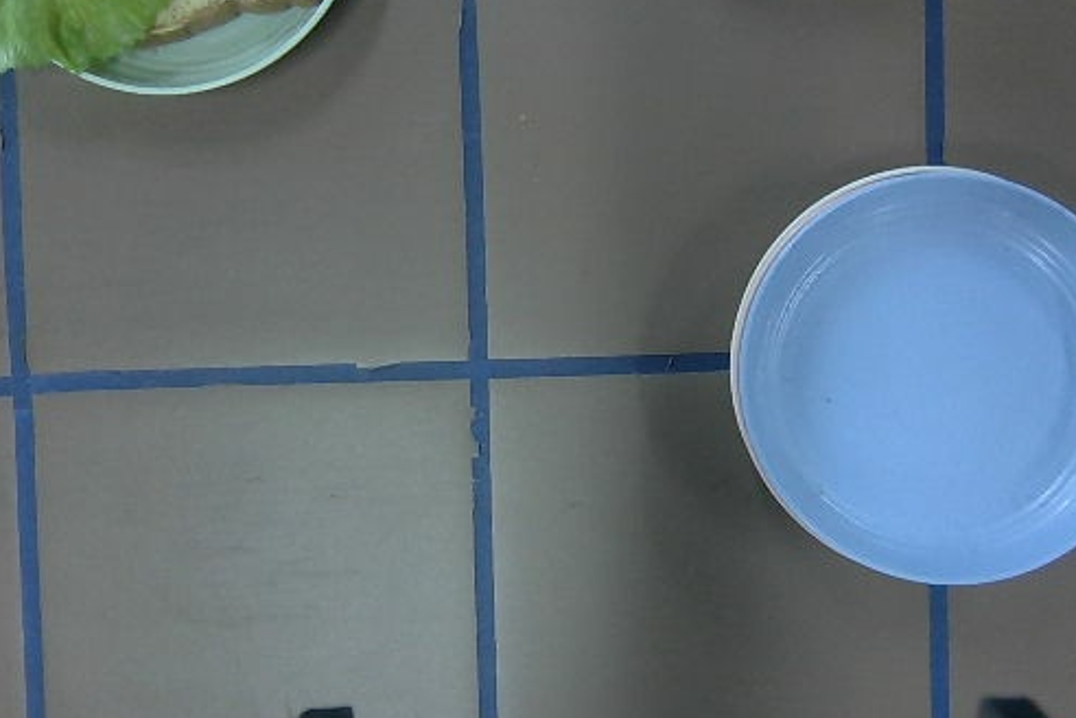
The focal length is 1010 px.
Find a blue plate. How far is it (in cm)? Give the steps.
Location: (948, 355)
Edge pixels: (854, 557), (1036, 192)
Apparent size = √((1036 − 854)² + (557 − 192)²) = 408 px
True size ≈ 20.5 cm
Distance from the camera = focal length × true size ÷ apparent size = 1010 × 20.5 ÷ 408 = 50.7 cm
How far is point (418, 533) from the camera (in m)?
0.54
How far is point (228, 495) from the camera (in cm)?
54.3
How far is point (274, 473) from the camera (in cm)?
54.3
